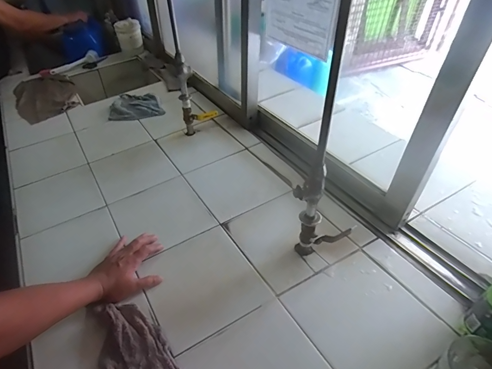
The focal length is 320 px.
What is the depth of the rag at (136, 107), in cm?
111.7
